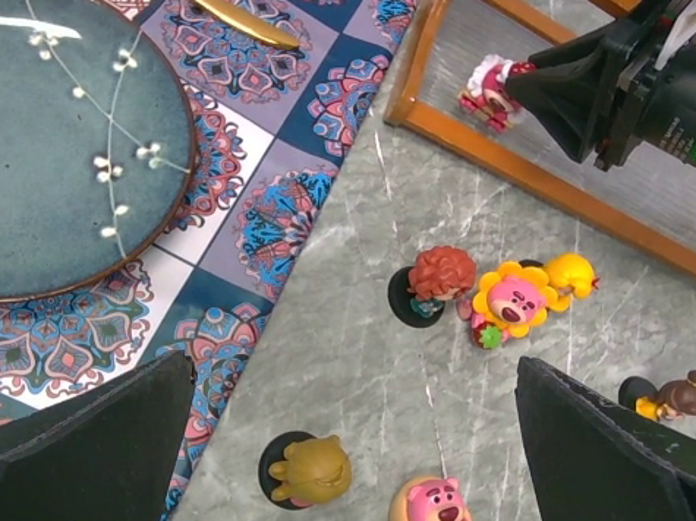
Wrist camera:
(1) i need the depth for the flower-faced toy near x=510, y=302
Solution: It's roughly 39.2 cm from the lens.
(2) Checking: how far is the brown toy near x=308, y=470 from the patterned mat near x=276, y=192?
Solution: Around 19.3 cm, point to point.
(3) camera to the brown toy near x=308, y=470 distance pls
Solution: The depth is 30.4 cm.
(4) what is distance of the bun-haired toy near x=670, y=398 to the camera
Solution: Depth: 42.2 cm.
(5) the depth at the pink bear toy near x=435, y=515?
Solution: It's roughly 33.5 cm from the lens.
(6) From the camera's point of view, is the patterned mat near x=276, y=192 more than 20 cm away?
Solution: Yes
